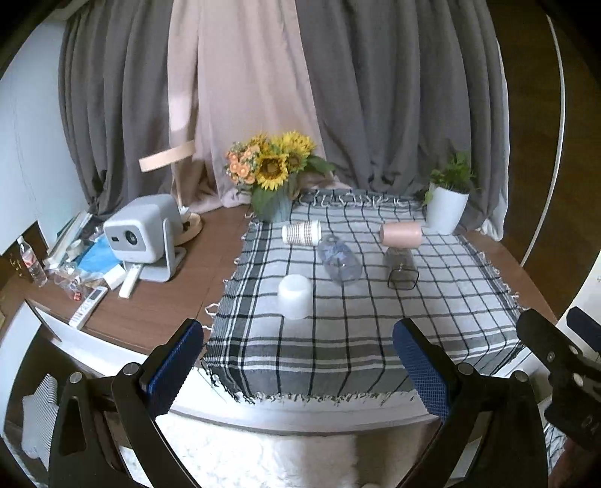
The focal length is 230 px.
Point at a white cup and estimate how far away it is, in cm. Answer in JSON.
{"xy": [305, 232], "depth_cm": 56.4}
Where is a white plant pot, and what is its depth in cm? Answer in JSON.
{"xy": [445, 209], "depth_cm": 58.9}
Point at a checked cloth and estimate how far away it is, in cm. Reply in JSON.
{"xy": [339, 353], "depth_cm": 35.1}
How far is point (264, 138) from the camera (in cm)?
56.5
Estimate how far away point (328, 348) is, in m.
0.361
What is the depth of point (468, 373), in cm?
5.9
